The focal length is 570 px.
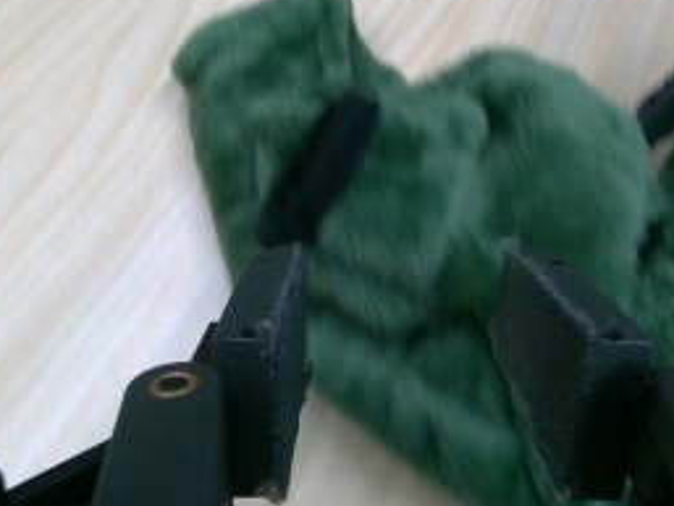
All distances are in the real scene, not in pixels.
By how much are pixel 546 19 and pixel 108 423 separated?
0.828 feet

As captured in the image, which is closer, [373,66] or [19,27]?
[373,66]

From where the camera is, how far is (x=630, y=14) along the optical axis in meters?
0.272

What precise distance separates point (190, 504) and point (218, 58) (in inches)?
7.68

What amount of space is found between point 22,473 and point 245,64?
15.5 centimetres

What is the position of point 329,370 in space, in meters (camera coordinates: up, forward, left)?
(-0.035, 0.167, 0.002)

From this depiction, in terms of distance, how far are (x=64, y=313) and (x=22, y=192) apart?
0.173 ft

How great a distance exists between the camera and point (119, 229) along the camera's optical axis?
20.5 cm

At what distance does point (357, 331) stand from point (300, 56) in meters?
0.109

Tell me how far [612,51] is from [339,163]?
17.1cm

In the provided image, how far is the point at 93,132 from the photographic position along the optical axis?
0.224 metres

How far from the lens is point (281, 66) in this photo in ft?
0.705

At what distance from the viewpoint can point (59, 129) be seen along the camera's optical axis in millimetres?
224

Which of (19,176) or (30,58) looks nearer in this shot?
(19,176)

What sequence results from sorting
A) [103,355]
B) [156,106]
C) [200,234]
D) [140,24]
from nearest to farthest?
[103,355]
[200,234]
[156,106]
[140,24]

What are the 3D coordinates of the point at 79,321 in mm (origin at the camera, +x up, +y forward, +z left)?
(-22, 188, 84)

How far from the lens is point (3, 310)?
0.620 ft

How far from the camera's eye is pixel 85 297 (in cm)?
19.2

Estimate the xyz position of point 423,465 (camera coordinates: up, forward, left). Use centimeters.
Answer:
(-6.1, 16.1, -2.5)

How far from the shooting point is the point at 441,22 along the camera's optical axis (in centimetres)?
26.2

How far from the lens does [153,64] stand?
241 mm

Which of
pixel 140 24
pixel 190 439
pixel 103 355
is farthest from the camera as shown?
pixel 140 24

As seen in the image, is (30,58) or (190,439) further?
(30,58)
